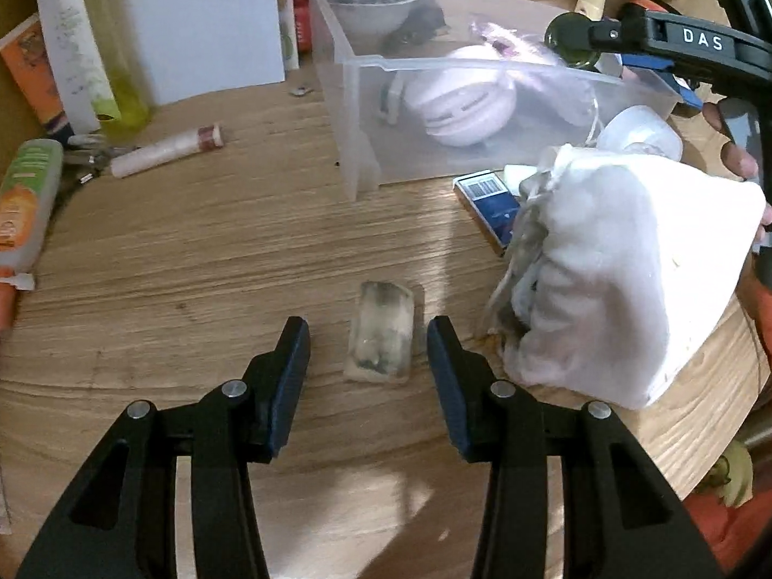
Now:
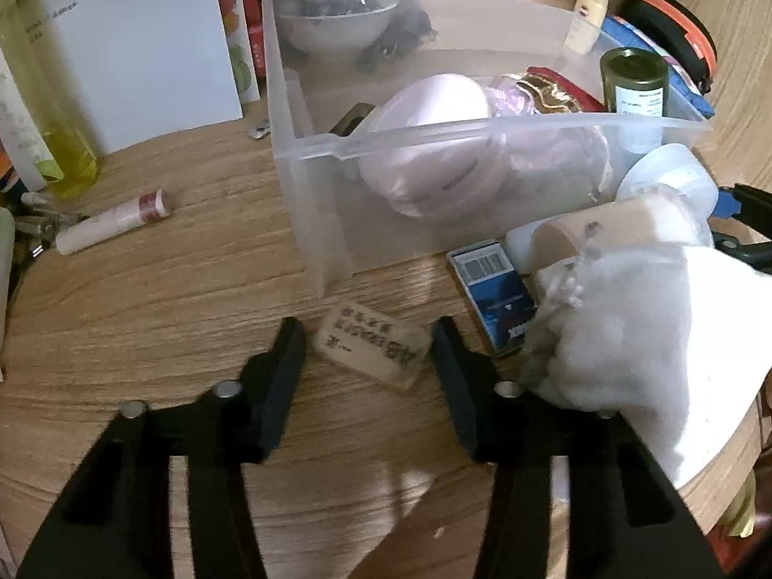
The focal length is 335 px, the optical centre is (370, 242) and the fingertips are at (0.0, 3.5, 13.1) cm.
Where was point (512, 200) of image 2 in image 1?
[511, 139]
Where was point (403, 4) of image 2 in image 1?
out of view
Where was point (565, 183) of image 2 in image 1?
[557, 129]
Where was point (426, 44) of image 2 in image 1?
[440, 36]
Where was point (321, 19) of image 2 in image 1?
[354, 6]
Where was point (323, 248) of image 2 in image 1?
[360, 157]
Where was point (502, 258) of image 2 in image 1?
[498, 183]
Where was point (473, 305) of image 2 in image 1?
[477, 213]
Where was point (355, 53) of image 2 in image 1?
[380, 38]
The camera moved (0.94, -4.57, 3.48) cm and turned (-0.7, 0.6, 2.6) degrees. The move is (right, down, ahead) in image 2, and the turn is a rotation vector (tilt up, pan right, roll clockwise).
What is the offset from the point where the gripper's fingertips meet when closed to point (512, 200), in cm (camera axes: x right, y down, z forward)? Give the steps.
In image 1: (511, 139)
Lens distortion: too large to triangulate
Estimated depth: about 12.9 cm
Right of the camera: about 5.9 cm
Down from the camera: about -1.7 cm
From the fingertips = (right, down, depth) - fingertips = (5.9, -1.7, 12.9) - (0.0, 3.5, 13.1) = (5.9, -5.2, -0.2) cm
If I closed now, would that point be between the fingertips? no
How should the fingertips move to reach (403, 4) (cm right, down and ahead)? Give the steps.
In image 1: out of view, so can't triangulate
Estimated depth: about 18.2 cm
Right of the camera: about 2.2 cm
Down from the camera: about -15.9 cm
From the fingertips = (right, down, depth) - fingertips = (2.2, -15.9, 18.2) - (0.0, 3.5, 13.1) = (2.2, -19.4, 5.1) cm
If I closed now, would that point be between the fingertips? no
